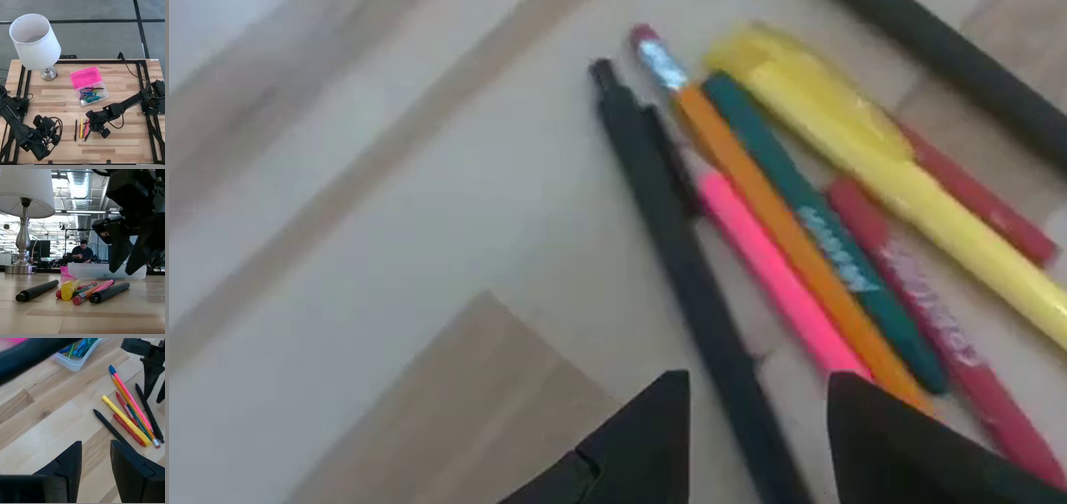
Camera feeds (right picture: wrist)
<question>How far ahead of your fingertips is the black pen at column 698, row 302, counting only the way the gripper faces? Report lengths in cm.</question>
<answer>The black pen at column 698, row 302 is 3.1 cm ahead.</answer>
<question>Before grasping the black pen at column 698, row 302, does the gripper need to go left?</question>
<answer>Yep</answer>
